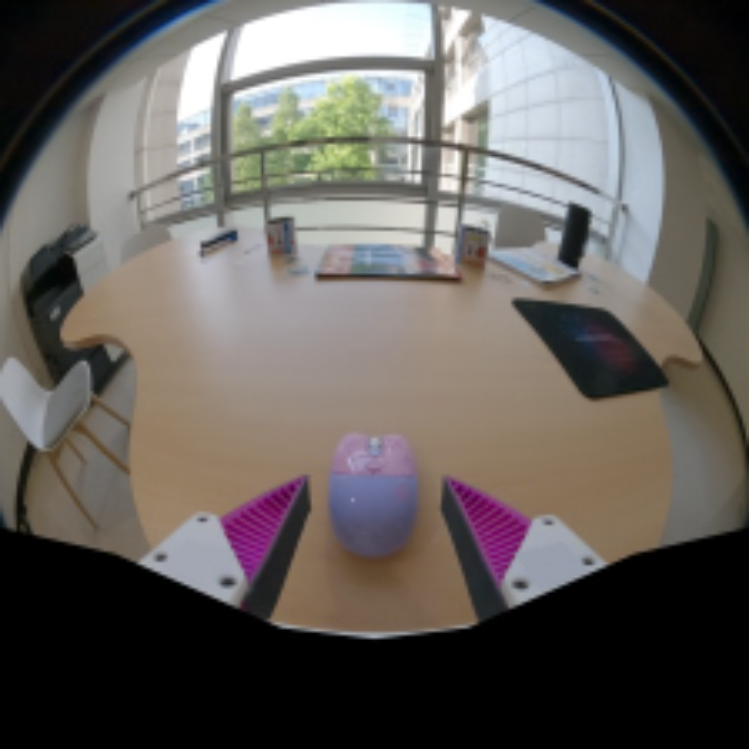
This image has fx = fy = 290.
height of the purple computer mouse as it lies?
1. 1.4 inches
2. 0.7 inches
1. 1.4 inches
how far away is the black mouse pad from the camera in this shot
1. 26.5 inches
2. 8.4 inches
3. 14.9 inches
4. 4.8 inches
3. 14.9 inches
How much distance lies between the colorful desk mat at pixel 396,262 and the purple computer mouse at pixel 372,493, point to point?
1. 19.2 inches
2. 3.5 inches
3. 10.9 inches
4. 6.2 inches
1. 19.2 inches
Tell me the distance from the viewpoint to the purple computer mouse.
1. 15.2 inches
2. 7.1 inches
2. 7.1 inches
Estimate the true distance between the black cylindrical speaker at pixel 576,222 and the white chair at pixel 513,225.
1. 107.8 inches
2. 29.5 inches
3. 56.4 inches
2. 29.5 inches
